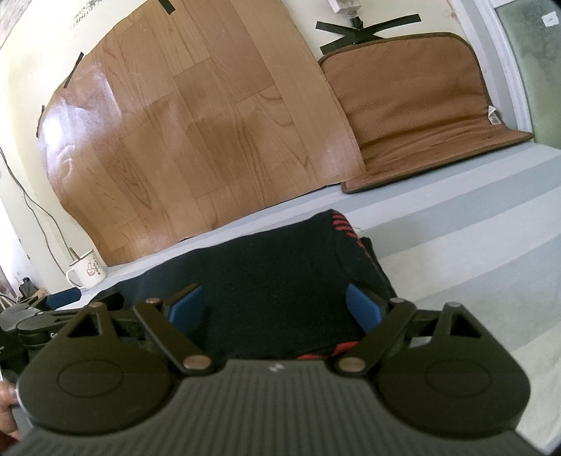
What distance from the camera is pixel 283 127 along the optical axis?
16.32 inches

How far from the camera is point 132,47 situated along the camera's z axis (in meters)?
0.376

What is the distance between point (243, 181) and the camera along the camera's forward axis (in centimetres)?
46.8

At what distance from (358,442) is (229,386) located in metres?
0.031

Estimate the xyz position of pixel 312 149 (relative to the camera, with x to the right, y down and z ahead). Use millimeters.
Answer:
(54, -132, 421)

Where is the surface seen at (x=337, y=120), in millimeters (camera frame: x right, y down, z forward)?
(92, -174, 392)

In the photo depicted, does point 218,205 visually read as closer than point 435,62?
No

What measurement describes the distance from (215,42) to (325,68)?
0.195 m

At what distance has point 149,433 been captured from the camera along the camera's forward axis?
0.118 feet

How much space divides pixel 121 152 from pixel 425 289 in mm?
578

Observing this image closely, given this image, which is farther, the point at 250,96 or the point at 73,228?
the point at 73,228

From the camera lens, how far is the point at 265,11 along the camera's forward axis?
325 millimetres

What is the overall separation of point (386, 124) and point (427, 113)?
77mm

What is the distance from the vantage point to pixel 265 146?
433 mm

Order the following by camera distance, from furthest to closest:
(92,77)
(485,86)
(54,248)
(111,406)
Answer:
(54,248) → (92,77) → (485,86) → (111,406)

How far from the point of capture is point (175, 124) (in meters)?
0.437

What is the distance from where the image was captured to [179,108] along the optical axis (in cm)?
42.2
